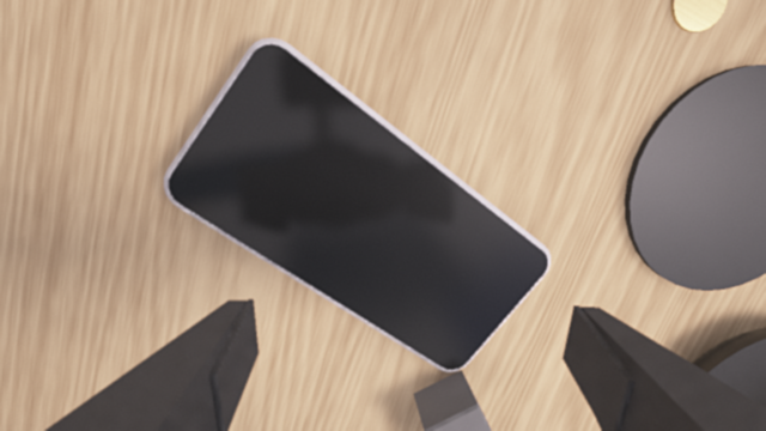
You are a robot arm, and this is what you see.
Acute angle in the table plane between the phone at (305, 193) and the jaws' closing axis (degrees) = 36
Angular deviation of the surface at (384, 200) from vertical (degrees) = 90
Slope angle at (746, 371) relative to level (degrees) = 0
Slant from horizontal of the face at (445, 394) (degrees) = 90
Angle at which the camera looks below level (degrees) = 72
